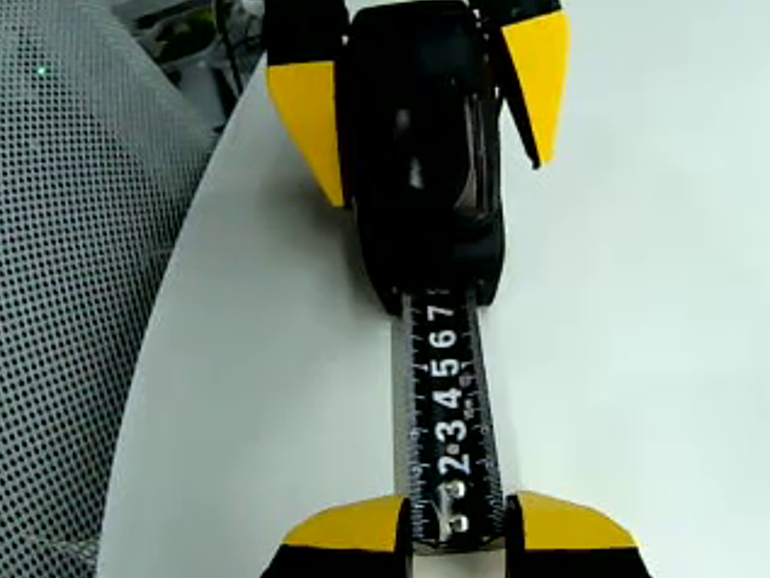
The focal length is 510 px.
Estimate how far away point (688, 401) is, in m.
0.144
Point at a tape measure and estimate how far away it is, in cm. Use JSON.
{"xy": [450, 450], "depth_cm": 12.8}
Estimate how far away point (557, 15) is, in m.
0.142
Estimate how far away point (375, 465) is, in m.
0.137
